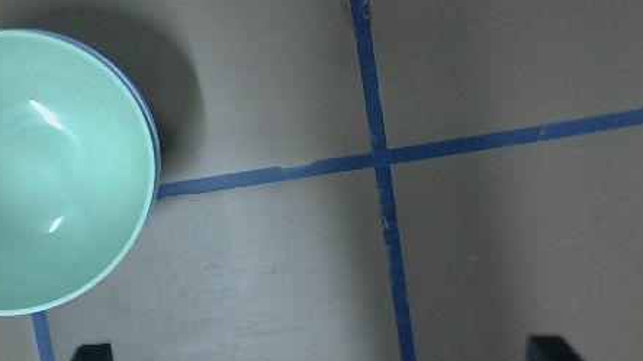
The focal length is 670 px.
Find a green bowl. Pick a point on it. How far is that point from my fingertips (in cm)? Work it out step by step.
Where the fingertips would meet: at (314, 355), depth ≈ 16.0 cm
Green bowl: at (7, 155), depth ≈ 42.4 cm
Forward = object depth - fingertip depth = 42.4 - 16.0 = 26.4 cm
Right of the fingertips ≈ -17.2 cm
Down from the fingertips ≈ -3.1 cm
Total distance = √(forward² + right² + down²) = √(26.4² + (-17.2)² + (-3.1)²) = 31.7 cm
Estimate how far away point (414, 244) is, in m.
0.43
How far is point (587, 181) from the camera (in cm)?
42.2
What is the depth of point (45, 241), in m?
0.42
